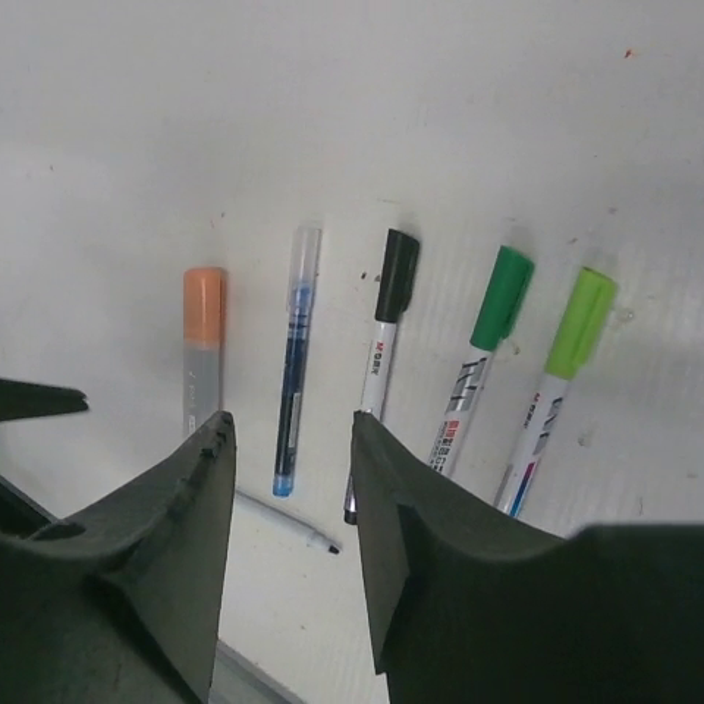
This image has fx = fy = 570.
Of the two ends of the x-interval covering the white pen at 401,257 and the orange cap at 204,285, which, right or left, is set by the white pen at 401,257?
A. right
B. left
A
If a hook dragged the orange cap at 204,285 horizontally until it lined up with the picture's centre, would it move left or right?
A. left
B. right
B
